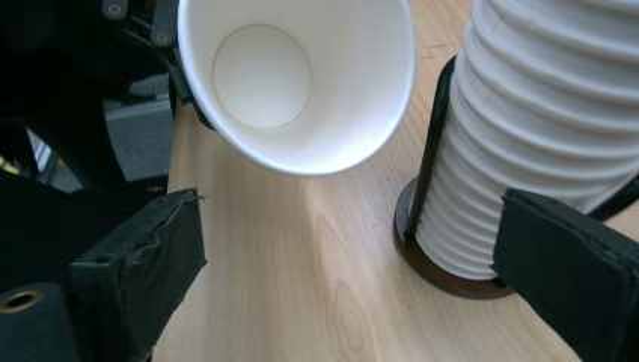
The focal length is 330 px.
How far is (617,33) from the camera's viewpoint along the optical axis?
9.1 centimetres

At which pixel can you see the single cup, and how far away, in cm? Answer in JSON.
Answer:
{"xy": [294, 74], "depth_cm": 17.7}

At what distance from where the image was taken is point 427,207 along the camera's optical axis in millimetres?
200

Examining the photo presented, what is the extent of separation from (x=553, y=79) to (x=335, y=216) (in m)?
0.18

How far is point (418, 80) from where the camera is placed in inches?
14.25

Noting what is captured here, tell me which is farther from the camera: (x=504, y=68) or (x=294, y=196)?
(x=294, y=196)

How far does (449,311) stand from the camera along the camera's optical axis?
21.6cm

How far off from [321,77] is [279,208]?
0.427 ft

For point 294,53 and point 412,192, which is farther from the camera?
point 412,192

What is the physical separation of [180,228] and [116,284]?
23mm

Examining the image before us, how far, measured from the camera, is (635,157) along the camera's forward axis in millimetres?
118

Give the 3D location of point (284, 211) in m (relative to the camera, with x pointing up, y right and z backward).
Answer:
(-0.026, -0.029, -0.270)

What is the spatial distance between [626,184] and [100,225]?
0.34m

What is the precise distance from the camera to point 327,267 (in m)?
0.24

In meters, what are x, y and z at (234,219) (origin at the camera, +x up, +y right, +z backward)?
(-0.032, -0.069, -0.268)

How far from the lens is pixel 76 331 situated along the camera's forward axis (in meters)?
0.05

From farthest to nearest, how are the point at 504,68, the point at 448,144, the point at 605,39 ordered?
1. the point at 448,144
2. the point at 504,68
3. the point at 605,39

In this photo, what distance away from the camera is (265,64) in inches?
6.77
